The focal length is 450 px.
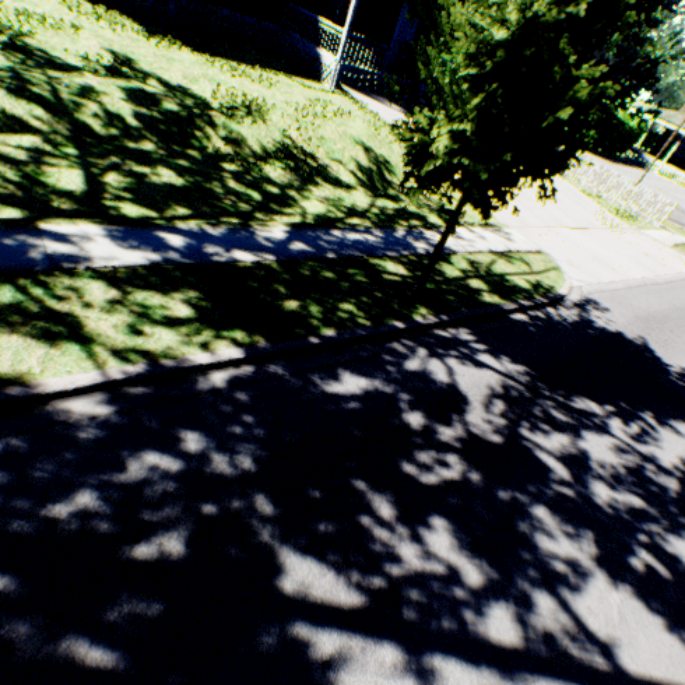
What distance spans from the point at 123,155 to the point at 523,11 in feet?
24.3

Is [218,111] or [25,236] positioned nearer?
[25,236]

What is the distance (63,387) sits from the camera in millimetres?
4442

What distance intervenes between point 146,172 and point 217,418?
20.5 feet

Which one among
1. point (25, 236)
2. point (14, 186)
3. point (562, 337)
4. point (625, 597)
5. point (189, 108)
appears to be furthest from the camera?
point (189, 108)

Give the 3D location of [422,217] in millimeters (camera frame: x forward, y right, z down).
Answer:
(12437, 2173, -3375)

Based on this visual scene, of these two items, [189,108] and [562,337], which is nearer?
[562,337]

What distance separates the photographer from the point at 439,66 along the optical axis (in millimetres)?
6451

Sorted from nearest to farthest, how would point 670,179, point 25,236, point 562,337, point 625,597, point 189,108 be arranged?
point 625,597 < point 25,236 < point 562,337 < point 189,108 < point 670,179

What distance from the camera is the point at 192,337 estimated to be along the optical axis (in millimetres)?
5624

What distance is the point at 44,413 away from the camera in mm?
4290

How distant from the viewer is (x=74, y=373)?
15.2ft

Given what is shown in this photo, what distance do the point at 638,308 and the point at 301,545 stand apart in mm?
12096

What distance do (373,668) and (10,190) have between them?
8.14 metres

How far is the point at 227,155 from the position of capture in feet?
35.5

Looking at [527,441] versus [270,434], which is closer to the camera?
[270,434]

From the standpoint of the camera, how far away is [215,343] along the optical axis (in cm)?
568

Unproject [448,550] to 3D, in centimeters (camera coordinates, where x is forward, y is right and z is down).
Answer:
(452, 109, 215)

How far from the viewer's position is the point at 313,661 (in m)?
3.35

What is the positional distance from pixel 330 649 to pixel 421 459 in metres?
2.45

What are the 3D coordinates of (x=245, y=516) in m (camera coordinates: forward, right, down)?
(4.11, -0.92, 1.64)

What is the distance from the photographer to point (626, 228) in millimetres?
20105

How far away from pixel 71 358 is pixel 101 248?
2365 millimetres
